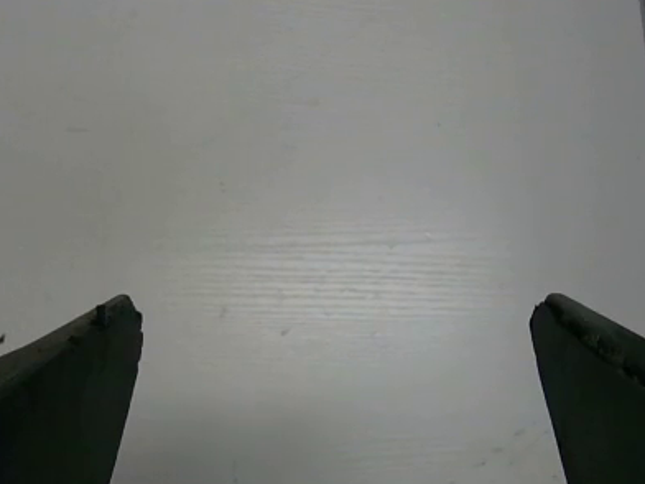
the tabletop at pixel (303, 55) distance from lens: 42.8 centimetres.
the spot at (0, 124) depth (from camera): 39.6 centimetres.
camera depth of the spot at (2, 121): 39.6 centimetres.
